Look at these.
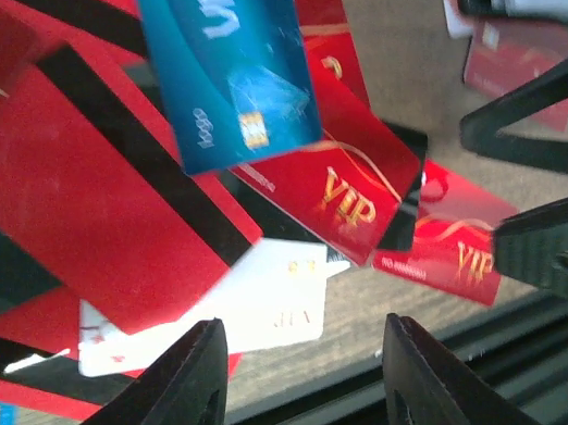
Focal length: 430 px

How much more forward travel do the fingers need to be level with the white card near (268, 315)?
Looks like 51 mm.
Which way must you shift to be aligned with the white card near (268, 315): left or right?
left
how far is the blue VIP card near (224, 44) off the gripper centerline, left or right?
About 27 mm left, I think.
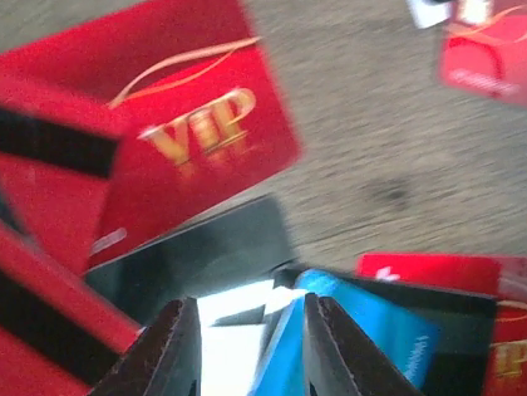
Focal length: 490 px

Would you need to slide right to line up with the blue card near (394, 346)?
Yep.
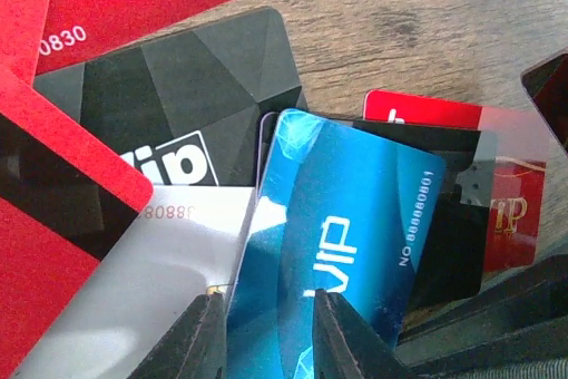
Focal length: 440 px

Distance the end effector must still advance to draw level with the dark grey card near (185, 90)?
16 mm more.
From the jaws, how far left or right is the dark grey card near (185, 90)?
Maybe 17 mm left.
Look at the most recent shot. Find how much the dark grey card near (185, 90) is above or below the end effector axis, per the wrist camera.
A correction of 47 mm up.
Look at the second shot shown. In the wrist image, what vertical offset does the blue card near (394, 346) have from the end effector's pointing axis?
Target offset 45 mm down.
